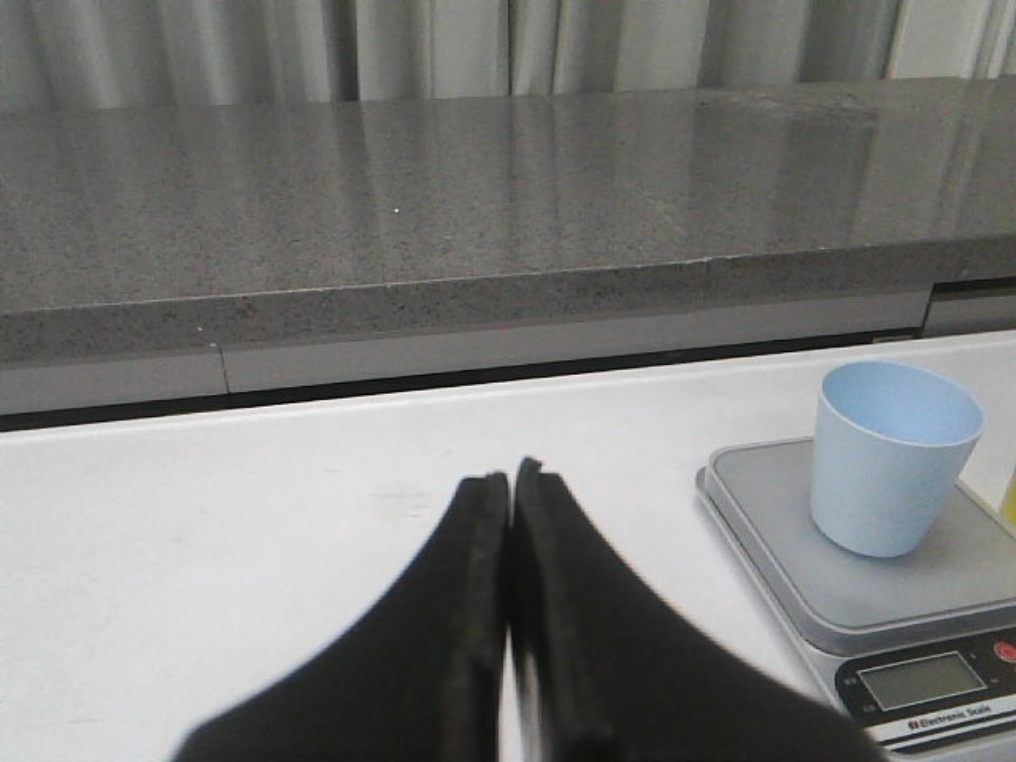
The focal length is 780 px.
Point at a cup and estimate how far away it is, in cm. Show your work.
Location: (862, 464)
Opposite edges: (869, 554), (911, 366)
Apparent size = sqrt((911 - 869)^2 + (554 - 366)^2) = 193 px
Physical size: about 10.0 cm
Distance from the camera = focal length * physical size / apparent size = 780 * 10.0 / 193 = 40.4 cm
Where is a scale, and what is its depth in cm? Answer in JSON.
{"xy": [905, 638], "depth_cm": 37.5}
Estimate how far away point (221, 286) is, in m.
0.563
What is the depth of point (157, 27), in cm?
105.9
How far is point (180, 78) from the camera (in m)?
1.081
